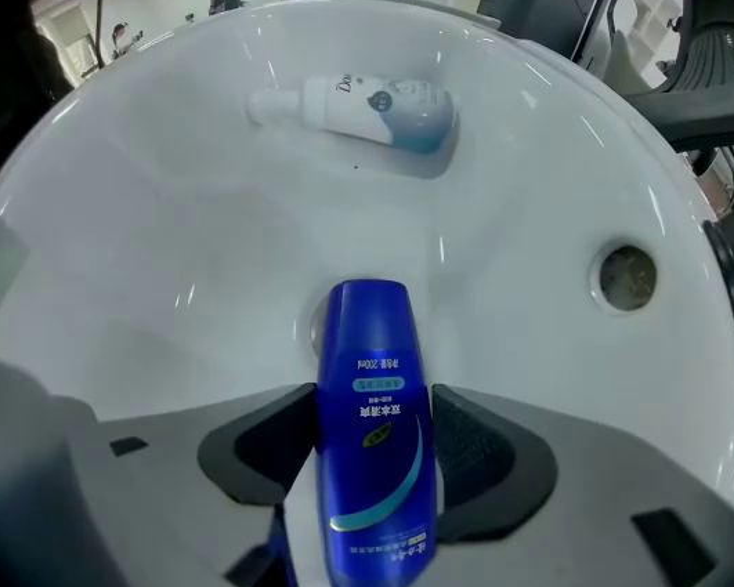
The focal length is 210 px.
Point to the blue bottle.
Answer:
(373, 442)

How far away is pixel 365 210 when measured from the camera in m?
0.164

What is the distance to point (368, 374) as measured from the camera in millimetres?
82

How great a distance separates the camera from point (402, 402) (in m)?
0.079

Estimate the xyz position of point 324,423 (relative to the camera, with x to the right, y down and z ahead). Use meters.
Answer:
(-0.018, 0.053, 0.078)

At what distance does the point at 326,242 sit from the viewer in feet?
0.539

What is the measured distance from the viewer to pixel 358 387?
8.0 centimetres

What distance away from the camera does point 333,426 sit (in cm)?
7.5

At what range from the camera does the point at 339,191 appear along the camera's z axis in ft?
0.545

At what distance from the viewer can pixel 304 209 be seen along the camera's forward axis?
0.166m

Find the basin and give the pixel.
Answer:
[180, 243]

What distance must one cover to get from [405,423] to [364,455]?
0.067 ft

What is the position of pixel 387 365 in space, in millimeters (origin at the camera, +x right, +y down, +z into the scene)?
(8, 30, 84)

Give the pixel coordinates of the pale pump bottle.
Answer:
(367, 107)
